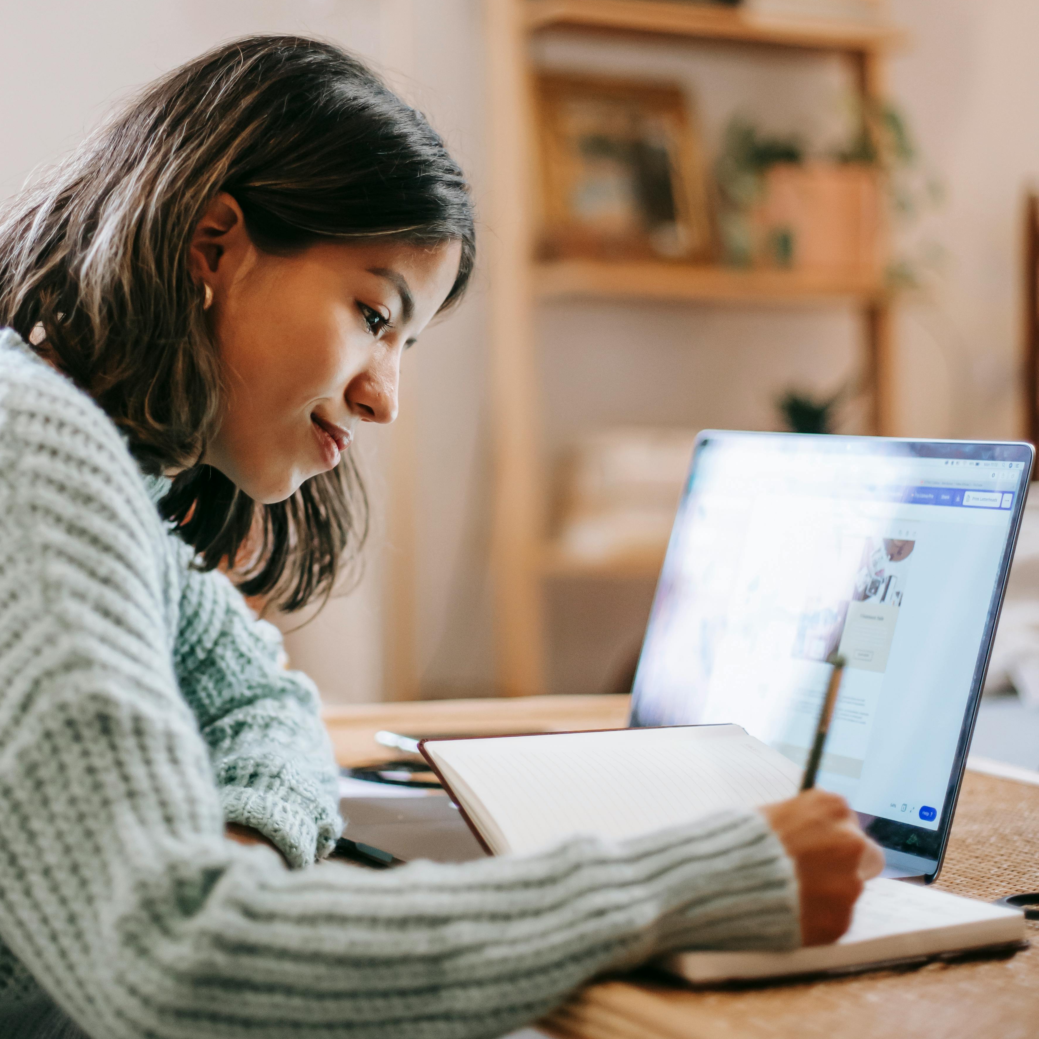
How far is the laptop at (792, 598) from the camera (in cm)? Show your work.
Endpoints: (985, 440), (887, 873)
Physical size ≈ 27.1 cm
Size in the image = √((985 − 887)² + (873 − 440)²) = 444 px
Focal length ≈ 1630 px
Distance = focal length × physical size ÷ size in the image = 1630 × 27.1 ÷ 444 = 99.5 cm
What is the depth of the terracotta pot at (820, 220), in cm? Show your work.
Endpoints: (755, 220), (883, 220)
Physical size ≈ 24.0 cm
Size in the image = 883 − 755 = 128 px
Distance = focal length × physical size ÷ size in the image = 1630 × 24.0 ÷ 128 = 305.6 cm
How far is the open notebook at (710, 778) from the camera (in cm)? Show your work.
Endpoints: (426, 744), (1024, 936)
Physical size ≈ 31.0 cm
Size in the image = √((1024 − 426)² + (936 − 744)²) = 628 px
Distance = focal length × physical size ÷ size in the image = 1630 × 31.0 ÷ 628 = 80.5 cm
